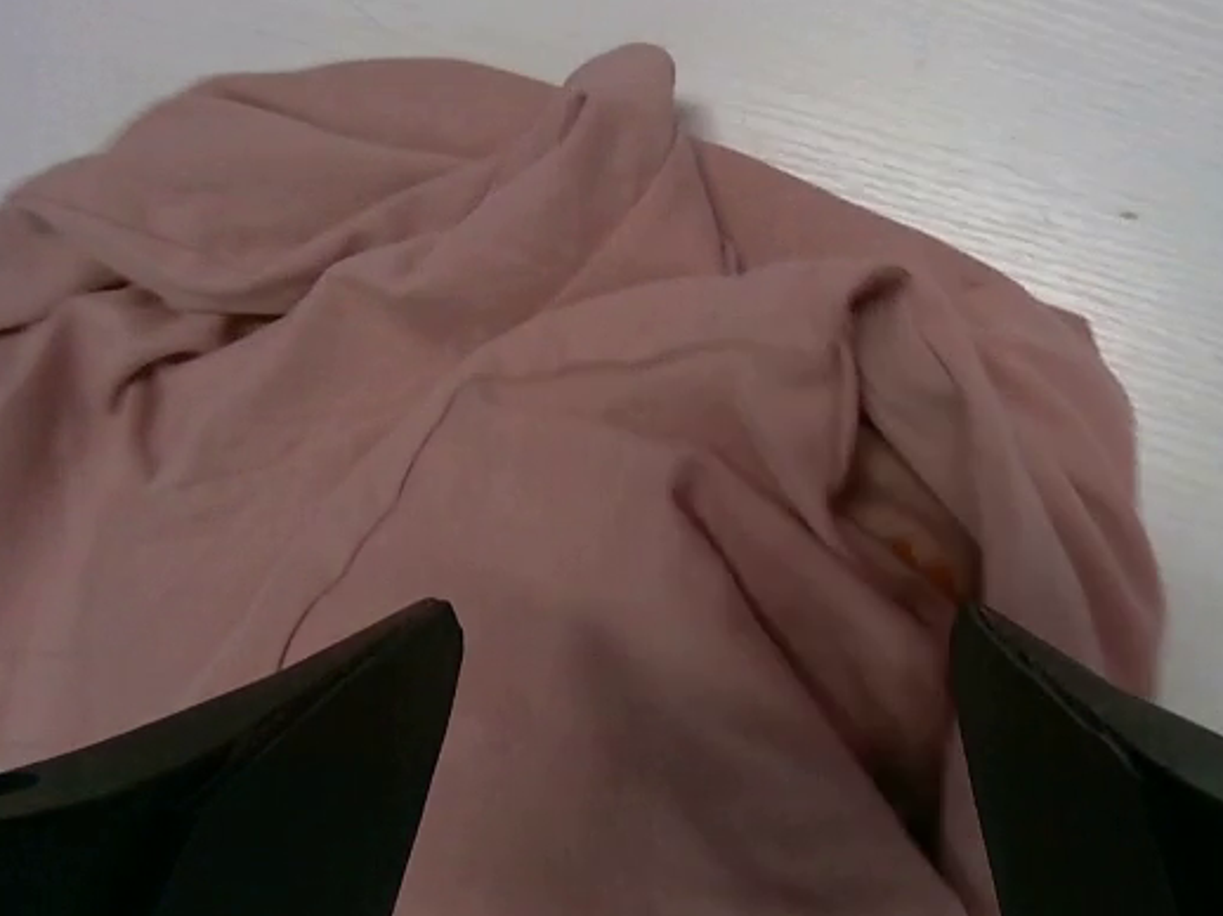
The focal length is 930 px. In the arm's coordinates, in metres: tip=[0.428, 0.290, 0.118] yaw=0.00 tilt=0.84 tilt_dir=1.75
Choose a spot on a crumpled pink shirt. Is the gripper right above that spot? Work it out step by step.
Crumpled pink shirt: at (577, 555)
Going straight down, the gripper lands at: (740, 598)
Offset right in the image ≈ -0.035 m
Offset up in the image ≈ 0.007 m
Image right, in the arm's axes = (cos(yaw), sin(yaw)) = (cos(0.00), sin(0.00)) = (1.000, 0.000)
Image up, in the arm's axes = (-sin(yaw), cos(yaw)) = (0.000, 1.000)
Move = offset right · image right + offset up · image up = -0.035 · (1.000, 0.000) + 0.007 · (0.000, 1.000) = (-0.035, 0.007) m
New position = tip + move = (0.428, 0.290) + (-0.035, 0.007) = (0.393, 0.297) m
Length of the move = √((-0.035)² + 0.007²) = 0.036 m
Lined up (within 0.02 m)? 0.036 ≥ 0.02, so no
